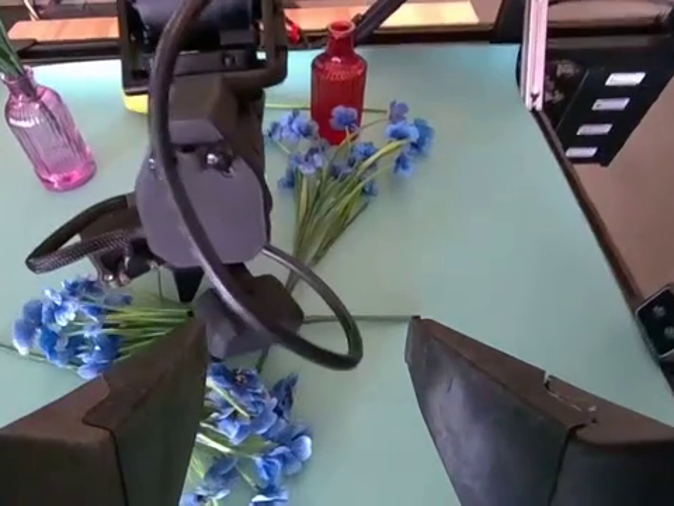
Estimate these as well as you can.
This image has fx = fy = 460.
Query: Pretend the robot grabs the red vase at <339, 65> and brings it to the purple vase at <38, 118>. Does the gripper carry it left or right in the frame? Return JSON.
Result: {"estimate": "left"}
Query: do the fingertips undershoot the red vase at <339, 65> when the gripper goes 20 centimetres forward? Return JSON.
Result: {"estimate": true}
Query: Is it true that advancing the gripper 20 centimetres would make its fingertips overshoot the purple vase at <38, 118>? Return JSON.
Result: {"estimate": false}
